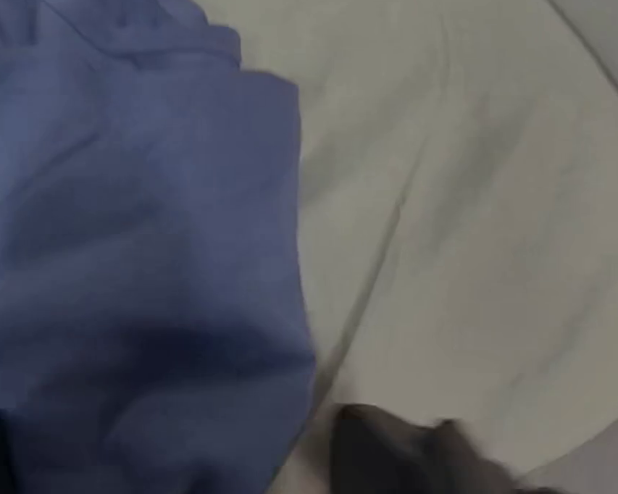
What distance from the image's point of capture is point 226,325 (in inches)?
6.06

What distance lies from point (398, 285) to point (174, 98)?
140 mm

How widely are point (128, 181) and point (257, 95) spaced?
0.255 feet

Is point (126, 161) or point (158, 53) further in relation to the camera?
point (158, 53)

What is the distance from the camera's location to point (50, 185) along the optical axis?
6.42 inches

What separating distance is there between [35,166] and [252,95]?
4.54 inches

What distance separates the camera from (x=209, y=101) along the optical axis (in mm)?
194

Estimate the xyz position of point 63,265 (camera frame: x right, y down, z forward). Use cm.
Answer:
(-10.2, 0.9, 15.1)

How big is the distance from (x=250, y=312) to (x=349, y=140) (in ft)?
0.246

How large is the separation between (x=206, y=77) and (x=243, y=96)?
0.024m

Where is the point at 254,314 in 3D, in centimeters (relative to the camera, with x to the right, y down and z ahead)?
(-2.0, 2.6, 15.7)

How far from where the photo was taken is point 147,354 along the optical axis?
5.84 inches

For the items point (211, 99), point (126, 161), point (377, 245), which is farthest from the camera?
point (211, 99)

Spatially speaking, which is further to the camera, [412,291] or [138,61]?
[138,61]

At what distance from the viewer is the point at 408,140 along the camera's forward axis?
0.525 ft

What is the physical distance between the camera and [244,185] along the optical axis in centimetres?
17.9

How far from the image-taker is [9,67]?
0.176 meters

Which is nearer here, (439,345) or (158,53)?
(439,345)

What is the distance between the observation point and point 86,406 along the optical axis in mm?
135

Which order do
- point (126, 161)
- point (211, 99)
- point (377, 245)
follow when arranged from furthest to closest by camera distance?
1. point (211, 99)
2. point (126, 161)
3. point (377, 245)

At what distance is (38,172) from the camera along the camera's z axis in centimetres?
16.3

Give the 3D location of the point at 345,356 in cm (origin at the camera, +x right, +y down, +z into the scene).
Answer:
(1.2, 3.2, 12.3)

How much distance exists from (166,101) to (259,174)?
0.062 meters
